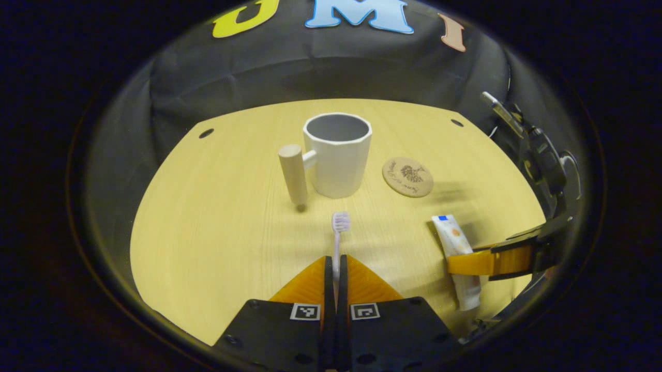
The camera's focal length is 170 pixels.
which one closer to camera, the toothbrush or point (x=355, y=231)? The toothbrush
Range to the coaster in inches? Roughly is fine. Don't use digits. Ten inches
Where in the image can you see the cup? (x=337, y=154)
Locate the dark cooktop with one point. Not in frame
